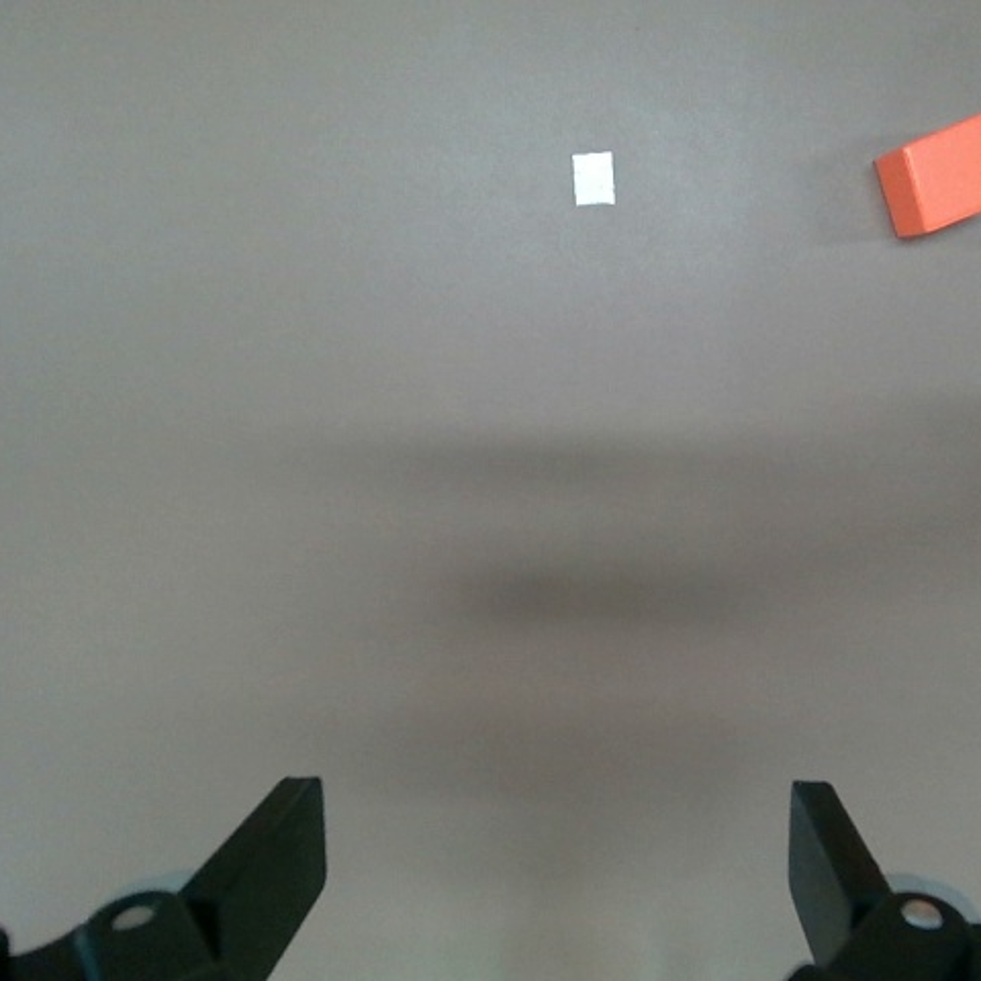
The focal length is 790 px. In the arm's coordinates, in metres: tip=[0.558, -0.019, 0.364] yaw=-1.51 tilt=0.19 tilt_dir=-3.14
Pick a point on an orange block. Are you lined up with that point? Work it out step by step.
Orange block: pixel (941, 178)
Where the gripper would land: (598, 439)
Offset right in the picture ≈ 0.195 m
Offset up in the picture ≈ 0.152 m
Picture right, in the arm's axes = (cos(yaw), sin(yaw)) = (cos(-1.51), sin(-1.51)) = (0.061, -0.998)
Picture up, in the arm's axes = (-sin(yaw), cos(yaw)) = (0.998, 0.061)
Move = offset right · picture right + offset up · picture up = 0.195 · (0.061, -0.998) + 0.152 · (0.998, 0.061) = (0.164, -0.185) m
Goal = tip + move = (0.558, -0.019) + (0.164, -0.185) = (0.722, -0.204) m
Length of the move = √(0.164² + (-0.185)²) = 0.247 m
Lined up (within 0.02 m)? 0.247 ≥ 0.02, so no
